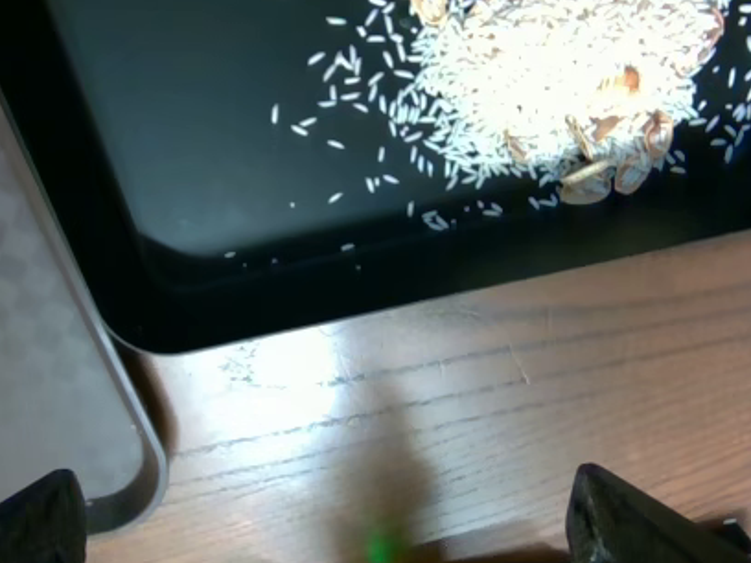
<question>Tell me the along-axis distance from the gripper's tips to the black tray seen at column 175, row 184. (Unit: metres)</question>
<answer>0.166m</answer>
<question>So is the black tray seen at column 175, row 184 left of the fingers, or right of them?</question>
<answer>left</answer>
